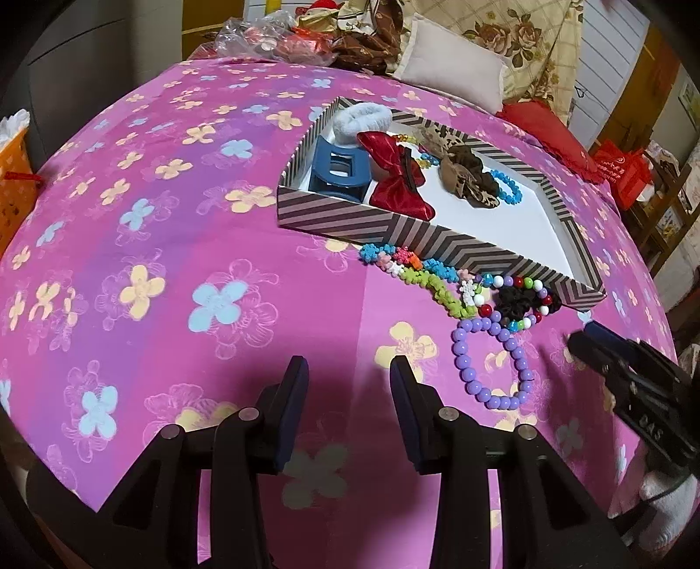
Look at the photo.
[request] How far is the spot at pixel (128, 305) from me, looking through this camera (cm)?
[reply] Approximately 14 cm
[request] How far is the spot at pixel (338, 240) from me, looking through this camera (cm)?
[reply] Approximately 19 cm
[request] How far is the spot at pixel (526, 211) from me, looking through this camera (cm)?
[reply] Approximately 29 cm
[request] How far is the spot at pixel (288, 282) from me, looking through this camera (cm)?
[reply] Approximately 17 cm
